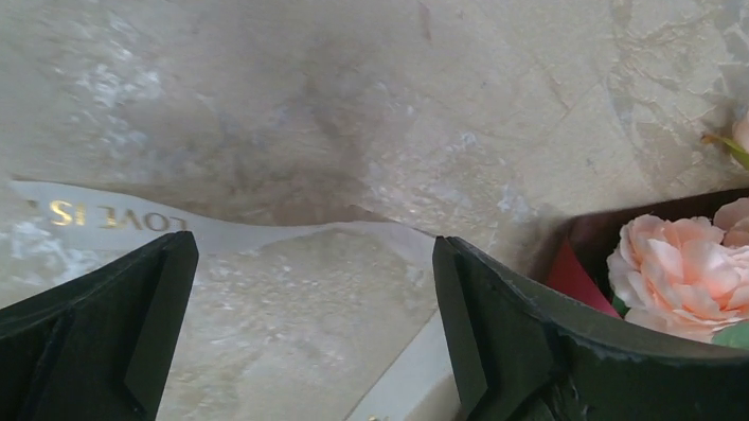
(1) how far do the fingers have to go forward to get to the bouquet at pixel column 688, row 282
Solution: 0.5in
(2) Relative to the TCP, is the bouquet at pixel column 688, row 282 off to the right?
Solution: yep
